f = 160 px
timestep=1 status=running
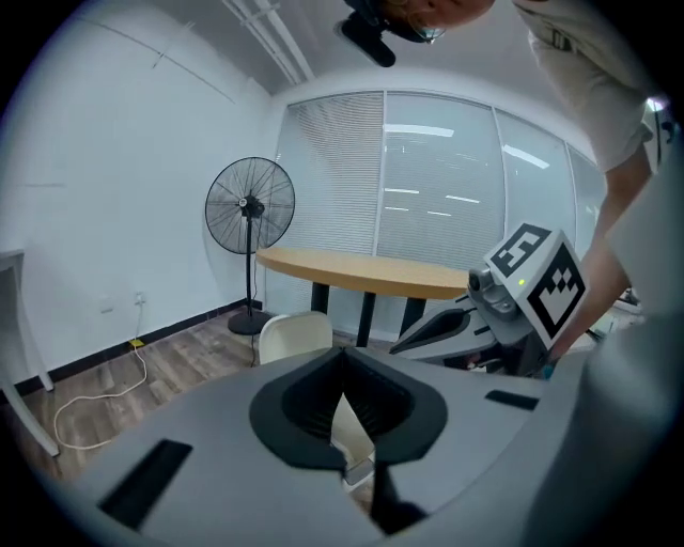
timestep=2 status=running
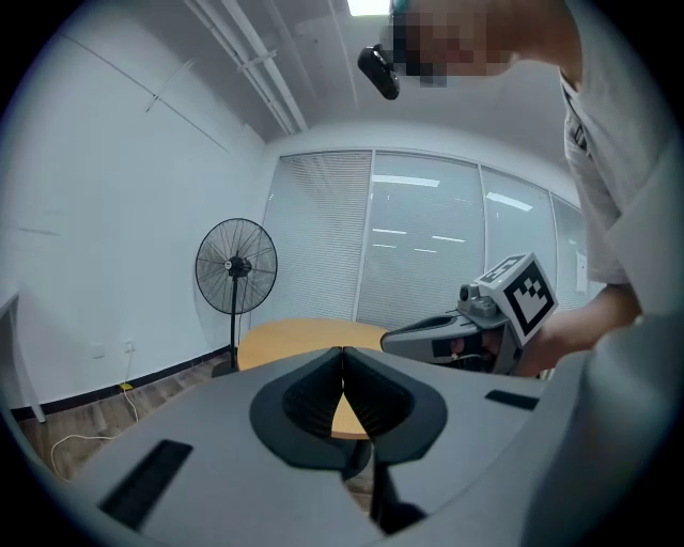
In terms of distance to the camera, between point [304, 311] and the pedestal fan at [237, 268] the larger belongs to point [304, 311].
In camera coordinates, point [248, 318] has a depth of 1.6 m.
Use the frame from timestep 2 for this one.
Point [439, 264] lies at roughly 1.3 m from the camera.
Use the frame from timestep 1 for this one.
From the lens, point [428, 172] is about 1.2 m away.
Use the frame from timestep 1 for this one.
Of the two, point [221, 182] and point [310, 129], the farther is point [310, 129].
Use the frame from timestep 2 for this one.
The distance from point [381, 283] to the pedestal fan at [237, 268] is 1.3 m.
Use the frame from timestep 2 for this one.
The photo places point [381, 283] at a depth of 1.4 m.
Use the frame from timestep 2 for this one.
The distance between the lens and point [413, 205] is 1.4 m.
